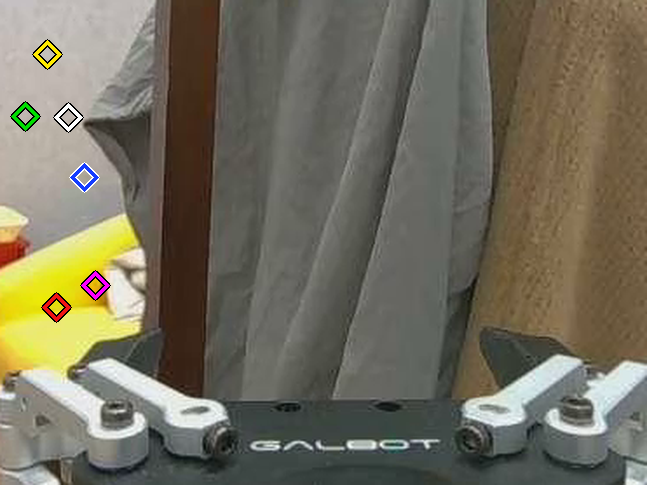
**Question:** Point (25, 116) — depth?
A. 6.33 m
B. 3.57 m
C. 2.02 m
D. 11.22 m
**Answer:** C.

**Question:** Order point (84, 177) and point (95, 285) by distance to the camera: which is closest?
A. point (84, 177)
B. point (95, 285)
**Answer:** B.

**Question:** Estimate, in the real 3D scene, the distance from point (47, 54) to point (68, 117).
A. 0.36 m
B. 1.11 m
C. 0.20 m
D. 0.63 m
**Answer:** C.

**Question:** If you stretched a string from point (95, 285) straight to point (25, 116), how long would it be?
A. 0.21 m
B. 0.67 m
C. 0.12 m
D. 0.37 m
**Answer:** B.

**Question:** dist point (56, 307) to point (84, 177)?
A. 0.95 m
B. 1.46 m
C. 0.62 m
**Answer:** C.

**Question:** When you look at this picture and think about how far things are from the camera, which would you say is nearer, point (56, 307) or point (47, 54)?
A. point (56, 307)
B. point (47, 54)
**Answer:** A.

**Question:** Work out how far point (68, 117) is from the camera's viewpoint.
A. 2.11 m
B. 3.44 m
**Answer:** A.

